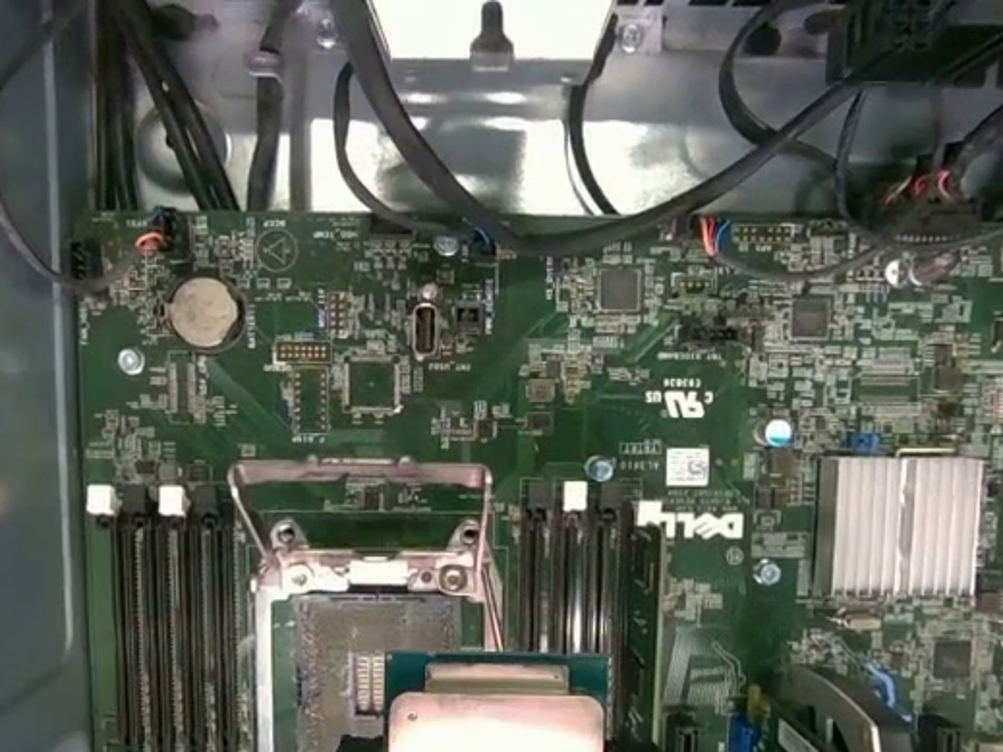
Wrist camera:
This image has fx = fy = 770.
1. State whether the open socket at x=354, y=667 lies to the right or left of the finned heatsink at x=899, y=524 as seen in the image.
Left.
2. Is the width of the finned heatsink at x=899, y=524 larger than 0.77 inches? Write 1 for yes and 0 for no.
1
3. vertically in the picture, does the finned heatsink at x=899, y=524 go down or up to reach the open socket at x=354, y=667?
Down.
